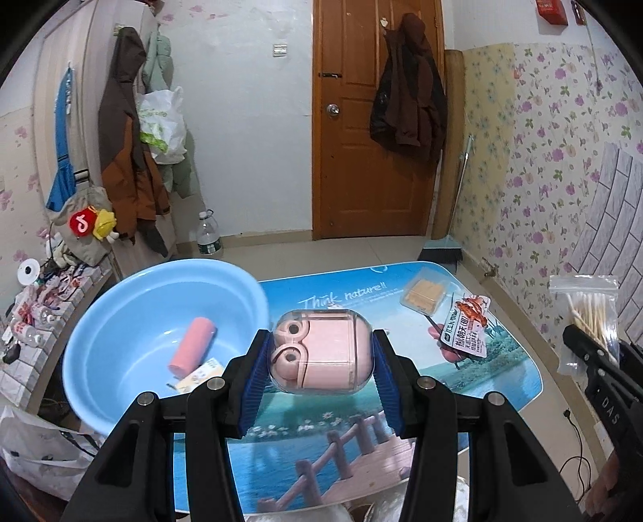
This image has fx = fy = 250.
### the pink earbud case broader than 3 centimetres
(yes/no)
Yes

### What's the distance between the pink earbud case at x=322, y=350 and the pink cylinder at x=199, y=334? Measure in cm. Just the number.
25.5

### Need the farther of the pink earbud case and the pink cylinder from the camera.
pink cylinder

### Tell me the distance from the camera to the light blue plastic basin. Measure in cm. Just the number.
24.8

